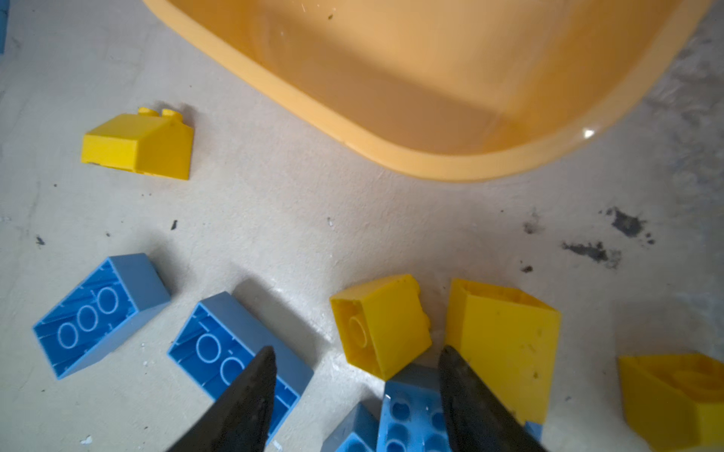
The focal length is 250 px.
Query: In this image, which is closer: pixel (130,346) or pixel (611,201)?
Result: Pixel (611,201) is closer to the camera.
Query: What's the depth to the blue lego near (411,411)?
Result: That's 10.6 cm.
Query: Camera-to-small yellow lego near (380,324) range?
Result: 10.3 cm from the camera.
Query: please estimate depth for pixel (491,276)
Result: Pixel (491,276) sits about 12.2 cm away.
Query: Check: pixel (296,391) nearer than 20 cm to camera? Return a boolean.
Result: True
